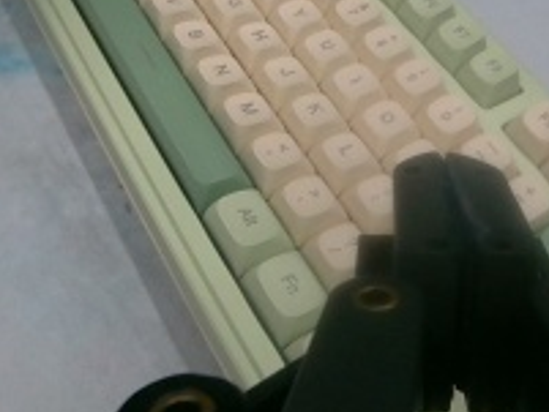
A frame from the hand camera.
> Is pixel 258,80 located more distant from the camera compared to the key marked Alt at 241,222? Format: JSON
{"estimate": true}
